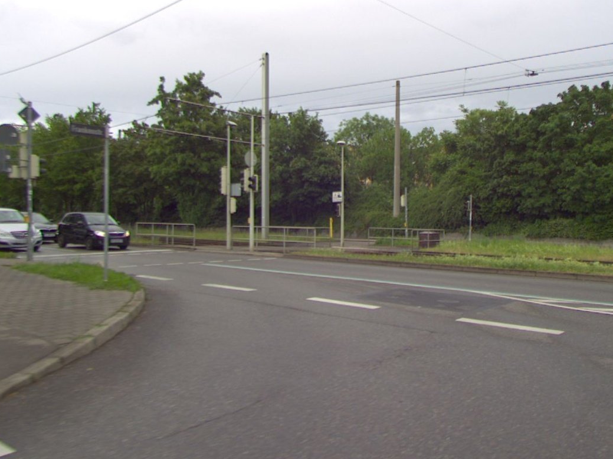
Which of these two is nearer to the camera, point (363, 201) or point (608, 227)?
point (608, 227)

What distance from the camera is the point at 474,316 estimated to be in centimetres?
842

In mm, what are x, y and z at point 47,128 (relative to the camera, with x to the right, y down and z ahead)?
(-23499, -8908, 54287)

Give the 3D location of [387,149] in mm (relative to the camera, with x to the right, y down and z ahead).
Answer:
(7861, -7462, 56008)

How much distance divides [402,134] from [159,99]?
23680mm

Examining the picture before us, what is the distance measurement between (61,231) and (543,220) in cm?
2951

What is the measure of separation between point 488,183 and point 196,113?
21.9m

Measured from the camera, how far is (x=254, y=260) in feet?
59.7

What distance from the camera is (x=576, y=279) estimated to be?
13.1m

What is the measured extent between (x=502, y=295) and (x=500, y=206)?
32.1 metres

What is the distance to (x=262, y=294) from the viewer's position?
35.0ft

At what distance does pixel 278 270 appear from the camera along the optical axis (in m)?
15.4

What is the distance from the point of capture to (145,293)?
9867 millimetres

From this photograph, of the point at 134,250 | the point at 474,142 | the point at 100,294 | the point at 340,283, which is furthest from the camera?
the point at 474,142

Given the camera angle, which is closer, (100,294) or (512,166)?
(100,294)

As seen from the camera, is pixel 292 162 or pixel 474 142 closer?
pixel 474 142

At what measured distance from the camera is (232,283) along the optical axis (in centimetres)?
1246

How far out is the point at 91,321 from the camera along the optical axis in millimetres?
7283

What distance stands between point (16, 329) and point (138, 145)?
40.4 metres

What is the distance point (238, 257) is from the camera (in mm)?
19456

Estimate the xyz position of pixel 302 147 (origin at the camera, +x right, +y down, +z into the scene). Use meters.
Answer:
(-0.26, -7.11, 52.86)

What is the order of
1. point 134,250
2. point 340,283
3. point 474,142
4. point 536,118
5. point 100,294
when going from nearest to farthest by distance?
point 100,294
point 340,283
point 134,250
point 536,118
point 474,142

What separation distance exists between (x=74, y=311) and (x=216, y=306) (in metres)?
2.19
